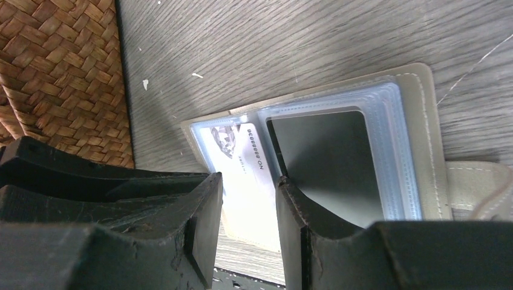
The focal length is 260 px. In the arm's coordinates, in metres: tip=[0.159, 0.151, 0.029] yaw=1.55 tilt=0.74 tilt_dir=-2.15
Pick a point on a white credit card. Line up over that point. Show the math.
White credit card: pixel (232, 142)
Where the gripper would land: (267, 165)
Error right in the picture ≈ -0.028 m
Error up in the picture ≈ 0.006 m
Picture right, in the arm's axes = (cos(yaw), sin(yaw)) = (cos(1.55), sin(1.55)) = (0.021, 1.000)
Picture up, in the arm's axes = (-sin(yaw), cos(yaw)) = (-1.000, 0.021)
Move = error right × picture right + error up × picture up = -0.028 × (0.021, 1.000) + 0.006 × (-1.000, 0.021) = (-0.007, -0.028) m
Goal = tip + move = (0.159, 0.151) + (-0.007, -0.028) = (0.152, 0.123) m
Distance to move = √((-0.007)² + (-0.028)²) = 0.029 m
Lined up before the move (within 0.02 m)? 0.029 ≥ 0.02, so no
